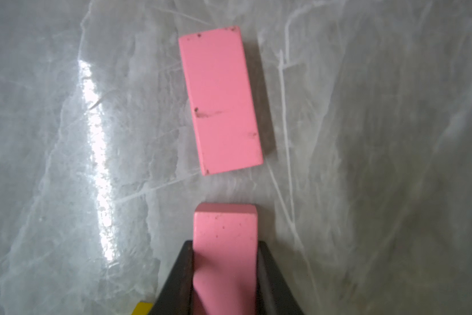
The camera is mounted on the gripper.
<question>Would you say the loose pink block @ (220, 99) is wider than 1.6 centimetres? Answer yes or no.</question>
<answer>yes</answer>
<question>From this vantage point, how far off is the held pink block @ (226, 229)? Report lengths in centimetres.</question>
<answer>8.5 centimetres</answer>
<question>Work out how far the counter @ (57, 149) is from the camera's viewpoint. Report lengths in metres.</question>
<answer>0.100 metres</answer>
